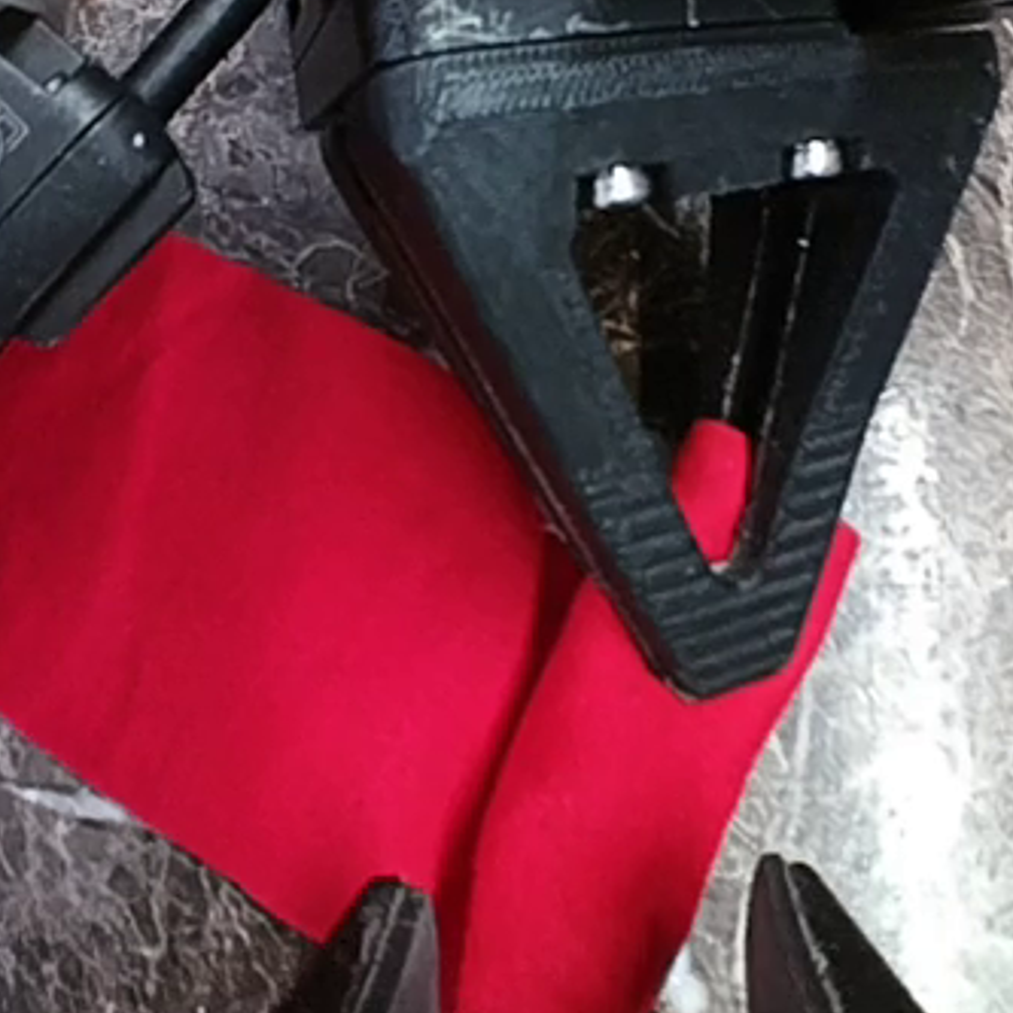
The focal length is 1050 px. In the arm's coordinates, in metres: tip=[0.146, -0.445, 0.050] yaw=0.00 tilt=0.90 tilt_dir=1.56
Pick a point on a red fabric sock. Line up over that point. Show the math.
Red fabric sock: at (217, 539)
Where the gripper would land: (587, 900)
Offset right in the picture ≈ -0.051 m
Offset up in the picture ≈ 0.048 m
Picture right, in the arm's axes = (cos(yaw), sin(yaw)) = (cos(0.00), sin(0.00)) = (1.000, 0.000)
Picture up, in the arm's axes = (-sin(yaw), cos(yaw)) = (0.000, 1.000)
Move = offset right * picture right + offset up * picture up = -0.051 * (1.000, 0.000) + 0.048 * (0.000, 1.000) = (-0.051, 0.048) m
Target = tip + move = (0.146, -0.445) + (-0.051, 0.048) = (0.095, -0.397) m
Length of the move = sqrt((-0.051)^2 + 0.048^2) = 0.070 m
Already lined up (within 0.02 m)? 0.070 >= 0.02, so no
